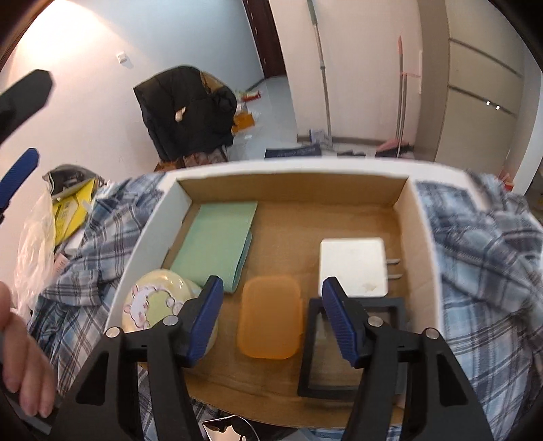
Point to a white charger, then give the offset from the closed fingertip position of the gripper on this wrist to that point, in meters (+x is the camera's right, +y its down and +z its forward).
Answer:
[353, 264], offset (0.057, -0.010, 0.008)

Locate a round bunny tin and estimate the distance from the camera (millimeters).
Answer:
[152, 302], 121 millimeters

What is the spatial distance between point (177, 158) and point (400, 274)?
1563 millimetres

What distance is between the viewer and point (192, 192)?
0.223 m

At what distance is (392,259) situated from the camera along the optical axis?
0.149 meters

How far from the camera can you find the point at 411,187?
0.140 m

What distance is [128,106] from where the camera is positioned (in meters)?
1.244

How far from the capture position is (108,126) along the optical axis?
113.2cm

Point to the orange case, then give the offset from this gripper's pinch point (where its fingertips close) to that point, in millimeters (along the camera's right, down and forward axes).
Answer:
[269,317], offset (-2, 24, 1)

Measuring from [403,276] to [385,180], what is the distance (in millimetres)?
82

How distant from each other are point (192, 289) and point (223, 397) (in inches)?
3.42

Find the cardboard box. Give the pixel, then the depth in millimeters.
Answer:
(420, 220), 125 millimeters

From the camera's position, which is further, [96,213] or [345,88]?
[345,88]

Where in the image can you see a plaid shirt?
(482, 258)

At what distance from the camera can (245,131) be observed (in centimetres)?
194.8

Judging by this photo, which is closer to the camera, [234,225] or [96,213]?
[234,225]

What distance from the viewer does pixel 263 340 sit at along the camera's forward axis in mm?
121

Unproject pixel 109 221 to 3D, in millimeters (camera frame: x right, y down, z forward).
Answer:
(-236, -7, 240)

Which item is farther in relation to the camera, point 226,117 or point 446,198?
point 226,117

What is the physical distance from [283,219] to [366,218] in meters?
0.077

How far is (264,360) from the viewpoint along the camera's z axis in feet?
0.418

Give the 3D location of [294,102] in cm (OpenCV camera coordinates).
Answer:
(17.4, -91.5, 134.6)
